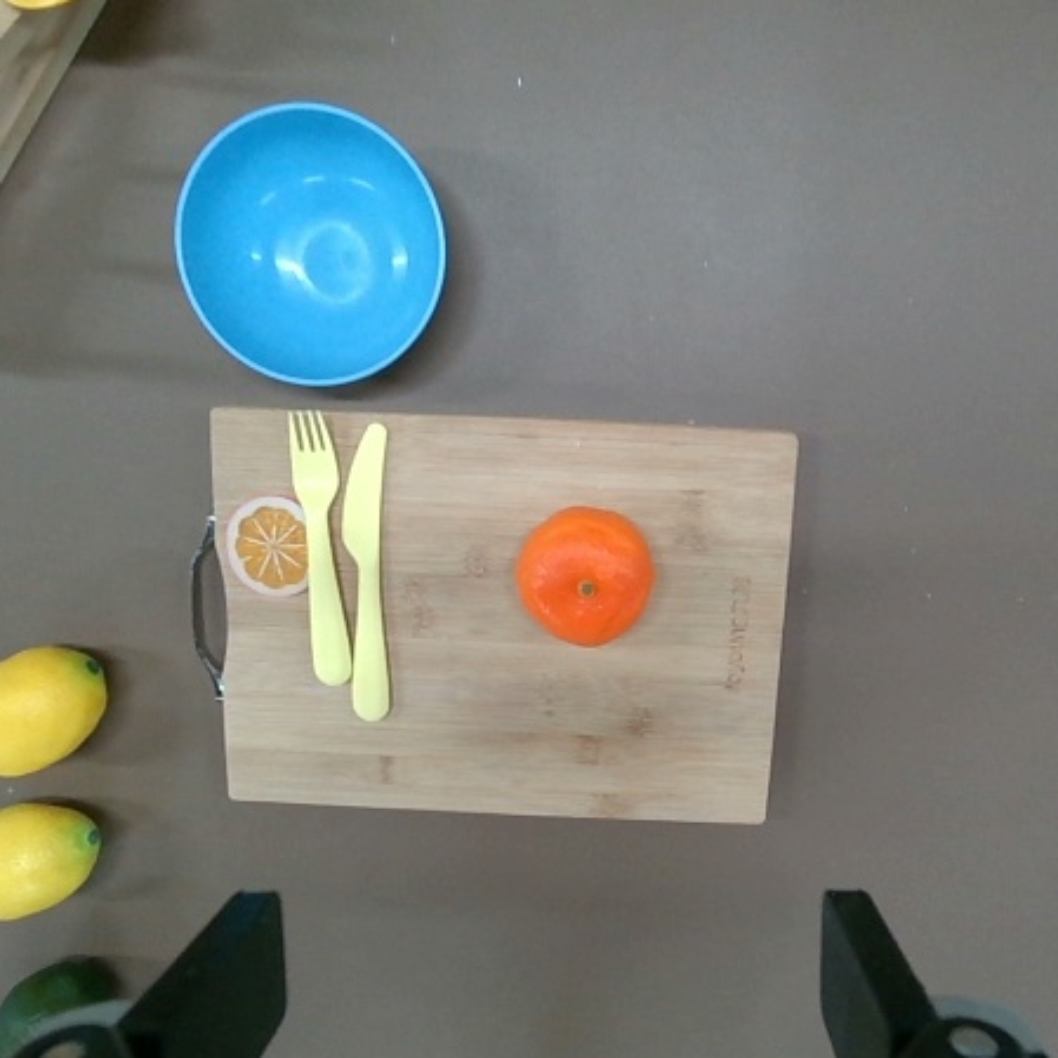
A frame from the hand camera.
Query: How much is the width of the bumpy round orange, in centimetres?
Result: 7.2
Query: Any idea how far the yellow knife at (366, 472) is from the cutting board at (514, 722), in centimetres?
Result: 17.0
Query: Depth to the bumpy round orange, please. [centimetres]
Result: 47.0
